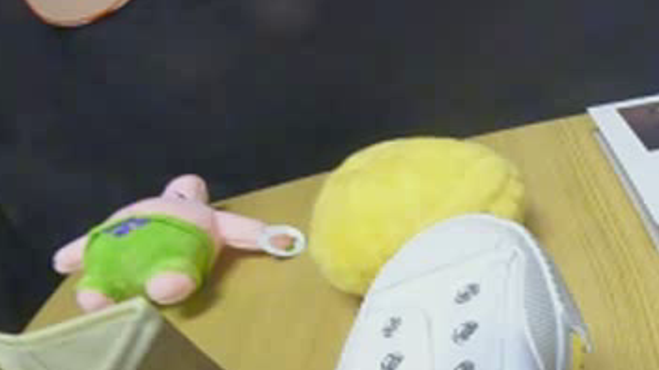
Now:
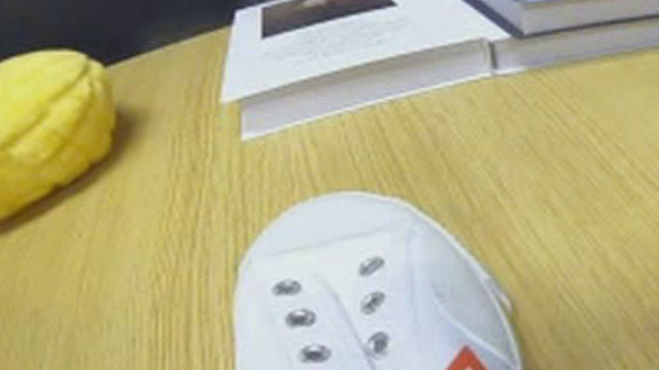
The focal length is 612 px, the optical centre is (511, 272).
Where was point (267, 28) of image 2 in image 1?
[645, 139]
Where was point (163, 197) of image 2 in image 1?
[598, 295]
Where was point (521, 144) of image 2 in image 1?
out of view
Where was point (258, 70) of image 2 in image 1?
out of view
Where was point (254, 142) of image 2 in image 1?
out of view
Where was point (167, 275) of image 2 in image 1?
out of view
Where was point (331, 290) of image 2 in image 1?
out of view
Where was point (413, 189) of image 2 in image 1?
out of view
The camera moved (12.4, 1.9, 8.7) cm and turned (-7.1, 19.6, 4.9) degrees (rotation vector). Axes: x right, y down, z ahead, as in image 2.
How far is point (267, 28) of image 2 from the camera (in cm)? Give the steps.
Match in image 1: (645, 139)
Lens distortion: too large to triangulate
Depth by eye ~ 44.7 cm
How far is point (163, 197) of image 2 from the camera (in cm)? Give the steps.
Match in image 1: (598, 295)
Lens distortion: too large to triangulate
Depth by eye ~ 32.1 cm
